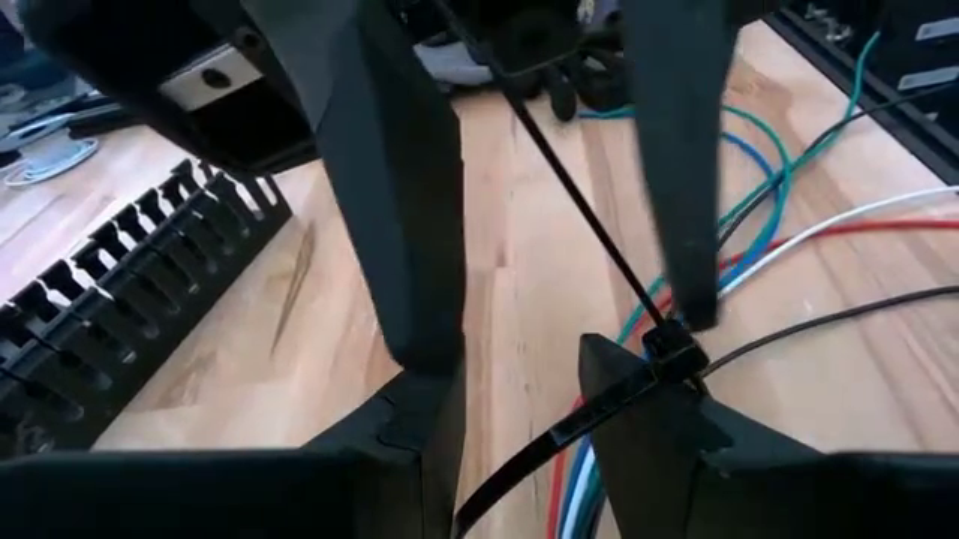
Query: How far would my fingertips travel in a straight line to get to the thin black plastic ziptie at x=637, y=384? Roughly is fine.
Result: The fingertips are 3 cm from the thin black plastic ziptie at x=637, y=384.
